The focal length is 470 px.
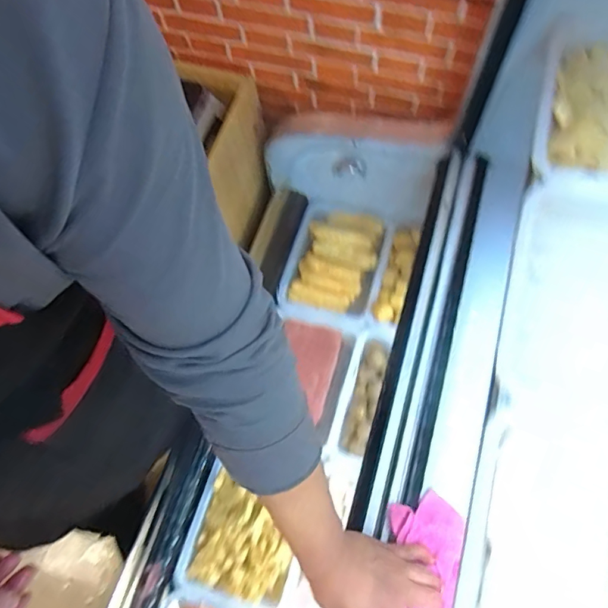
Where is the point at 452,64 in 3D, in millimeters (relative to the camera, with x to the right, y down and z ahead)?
(233, -376, 721)

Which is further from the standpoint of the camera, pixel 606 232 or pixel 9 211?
pixel 606 232

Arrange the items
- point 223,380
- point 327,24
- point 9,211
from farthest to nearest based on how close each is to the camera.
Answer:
1. point 327,24
2. point 223,380
3. point 9,211

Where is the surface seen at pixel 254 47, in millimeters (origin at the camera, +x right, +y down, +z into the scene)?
(-84, -439, 805)

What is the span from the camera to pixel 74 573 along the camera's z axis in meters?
1.336

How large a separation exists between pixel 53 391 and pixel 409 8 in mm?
660

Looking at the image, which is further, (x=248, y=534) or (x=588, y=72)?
(x=248, y=534)

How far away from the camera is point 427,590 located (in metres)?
0.488

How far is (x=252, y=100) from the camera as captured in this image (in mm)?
859

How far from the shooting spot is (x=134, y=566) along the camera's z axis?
0.796 metres

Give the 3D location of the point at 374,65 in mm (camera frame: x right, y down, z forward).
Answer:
(116, -390, 759)

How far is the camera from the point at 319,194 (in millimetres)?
984

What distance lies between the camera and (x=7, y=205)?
0.194 meters

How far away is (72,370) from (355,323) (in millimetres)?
555

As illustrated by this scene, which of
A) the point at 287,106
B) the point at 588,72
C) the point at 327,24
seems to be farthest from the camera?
the point at 287,106

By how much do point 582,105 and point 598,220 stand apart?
0.157 metres

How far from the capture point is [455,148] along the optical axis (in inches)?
28.81

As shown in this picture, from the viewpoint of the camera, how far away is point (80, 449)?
49.6 centimetres

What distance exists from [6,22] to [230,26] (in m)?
0.716

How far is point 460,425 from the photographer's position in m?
0.828

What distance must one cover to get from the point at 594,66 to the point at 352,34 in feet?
1.214

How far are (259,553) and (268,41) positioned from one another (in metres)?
0.834

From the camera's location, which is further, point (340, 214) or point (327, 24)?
point (340, 214)
